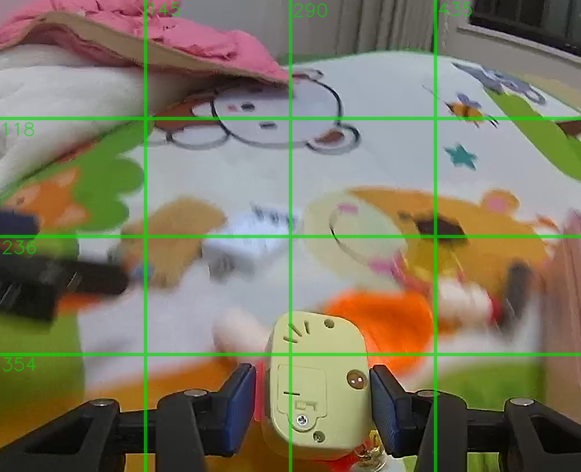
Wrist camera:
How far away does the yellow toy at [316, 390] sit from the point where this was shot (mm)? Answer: The camera is 127 millimeters from the yellow toy at [316, 390].
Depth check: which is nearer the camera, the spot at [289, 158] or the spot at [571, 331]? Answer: The closer one is the spot at [571, 331].
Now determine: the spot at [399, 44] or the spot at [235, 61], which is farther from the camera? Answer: The spot at [399, 44].
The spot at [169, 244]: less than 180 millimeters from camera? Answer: No
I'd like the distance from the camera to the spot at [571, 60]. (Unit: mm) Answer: About 1549 millimeters.
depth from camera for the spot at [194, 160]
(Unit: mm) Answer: The spot at [194, 160] sits about 434 millimeters away.
